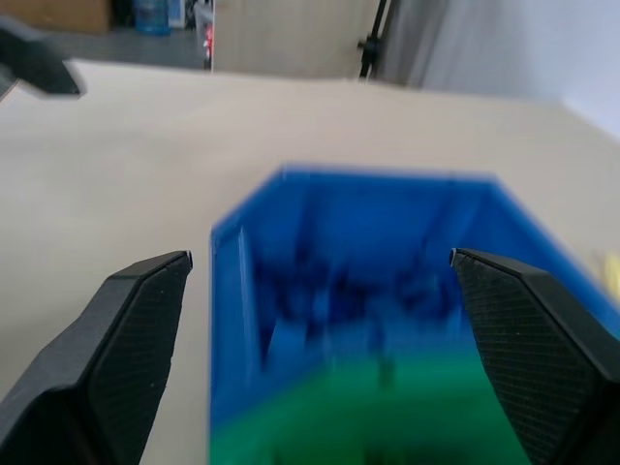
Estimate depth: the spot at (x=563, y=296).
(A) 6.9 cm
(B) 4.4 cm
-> (A)
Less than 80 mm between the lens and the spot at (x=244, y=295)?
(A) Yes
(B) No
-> (B)
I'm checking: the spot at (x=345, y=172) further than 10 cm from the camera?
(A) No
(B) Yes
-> (B)
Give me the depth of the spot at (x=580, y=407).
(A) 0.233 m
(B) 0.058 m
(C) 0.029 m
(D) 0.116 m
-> (B)
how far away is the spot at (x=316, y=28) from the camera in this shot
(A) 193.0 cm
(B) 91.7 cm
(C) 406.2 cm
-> (B)
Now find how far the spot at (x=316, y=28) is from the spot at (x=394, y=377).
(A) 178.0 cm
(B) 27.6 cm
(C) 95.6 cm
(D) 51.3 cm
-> (C)
